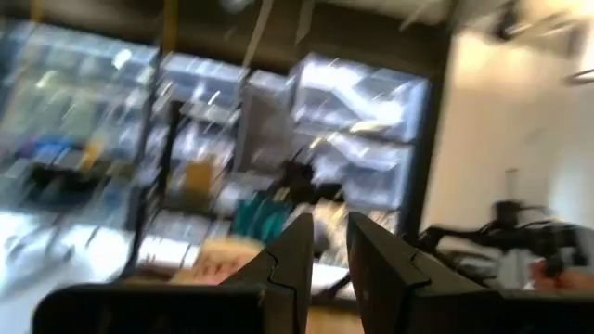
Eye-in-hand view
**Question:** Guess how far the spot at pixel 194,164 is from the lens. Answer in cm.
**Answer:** 124.5 cm

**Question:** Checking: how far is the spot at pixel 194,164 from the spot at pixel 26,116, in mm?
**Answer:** 1967 mm

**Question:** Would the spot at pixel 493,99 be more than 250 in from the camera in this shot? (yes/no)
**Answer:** No

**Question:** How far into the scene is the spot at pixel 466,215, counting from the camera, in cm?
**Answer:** 327.1 cm

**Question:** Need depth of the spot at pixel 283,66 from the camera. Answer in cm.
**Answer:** 274.7 cm

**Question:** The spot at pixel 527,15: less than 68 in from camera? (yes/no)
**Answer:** No

